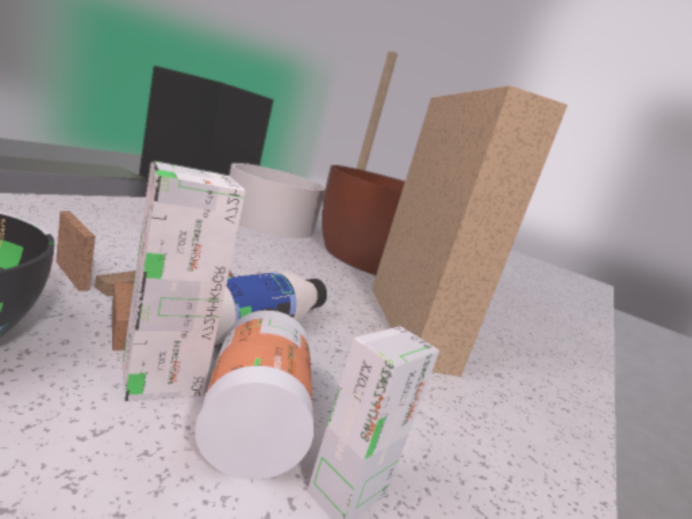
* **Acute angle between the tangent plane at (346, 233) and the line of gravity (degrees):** 12
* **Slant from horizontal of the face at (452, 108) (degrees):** 90
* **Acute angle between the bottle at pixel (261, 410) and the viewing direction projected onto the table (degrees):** 11
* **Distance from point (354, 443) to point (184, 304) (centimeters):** 12.4
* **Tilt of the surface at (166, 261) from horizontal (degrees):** 90
